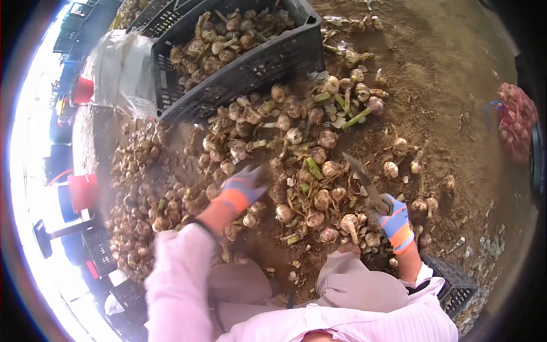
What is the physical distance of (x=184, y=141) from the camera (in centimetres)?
60.9

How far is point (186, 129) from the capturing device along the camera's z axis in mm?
597

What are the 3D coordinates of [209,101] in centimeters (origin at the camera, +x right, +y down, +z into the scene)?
(-17.9, -16.9, 42.5)

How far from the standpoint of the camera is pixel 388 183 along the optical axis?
42.7 cm

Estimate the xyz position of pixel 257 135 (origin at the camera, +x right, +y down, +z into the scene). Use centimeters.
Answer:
(-5.8, -9.0, 52.2)

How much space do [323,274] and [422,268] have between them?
319 mm

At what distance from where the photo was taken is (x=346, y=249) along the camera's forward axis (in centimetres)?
45.1

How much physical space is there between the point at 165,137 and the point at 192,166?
189 mm

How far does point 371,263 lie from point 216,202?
536 millimetres

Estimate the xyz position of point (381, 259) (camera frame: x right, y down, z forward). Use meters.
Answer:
(0.351, 0.318, 0.446)

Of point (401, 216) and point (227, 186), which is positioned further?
point (227, 186)

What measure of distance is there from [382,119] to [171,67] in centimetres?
67.2

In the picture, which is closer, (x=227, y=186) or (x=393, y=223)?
(x=393, y=223)

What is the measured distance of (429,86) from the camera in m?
0.379

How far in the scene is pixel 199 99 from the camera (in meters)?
0.376

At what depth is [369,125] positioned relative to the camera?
1.445 ft

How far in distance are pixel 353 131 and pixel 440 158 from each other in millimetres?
346

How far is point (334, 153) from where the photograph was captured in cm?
47.9

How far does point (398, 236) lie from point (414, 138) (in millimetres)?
330

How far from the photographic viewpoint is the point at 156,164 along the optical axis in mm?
665
